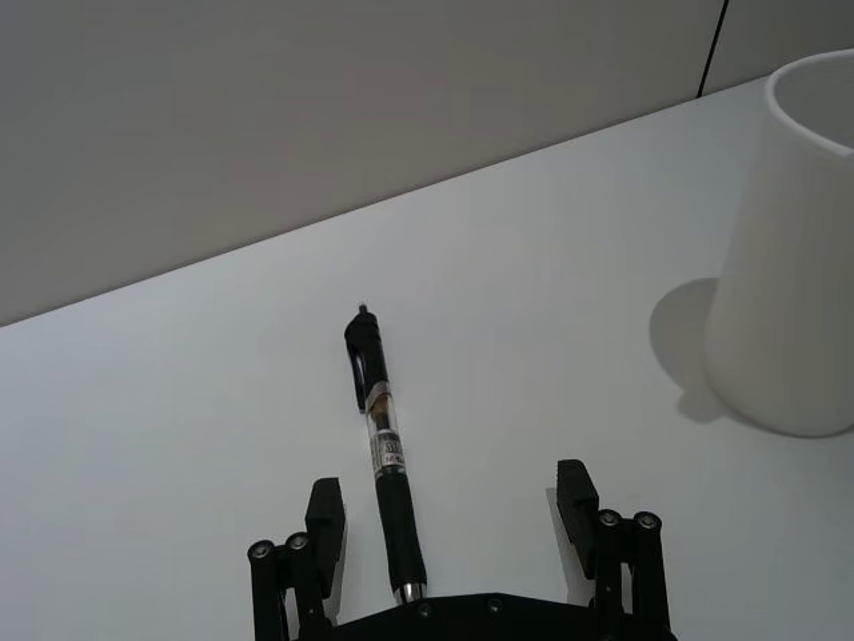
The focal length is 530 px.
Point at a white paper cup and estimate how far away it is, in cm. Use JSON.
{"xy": [781, 319], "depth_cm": 16.7}
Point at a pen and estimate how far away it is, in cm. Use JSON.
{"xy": [407, 573], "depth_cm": 16.9}
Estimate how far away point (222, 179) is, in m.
0.267
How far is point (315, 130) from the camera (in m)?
0.276
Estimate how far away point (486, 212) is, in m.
0.310
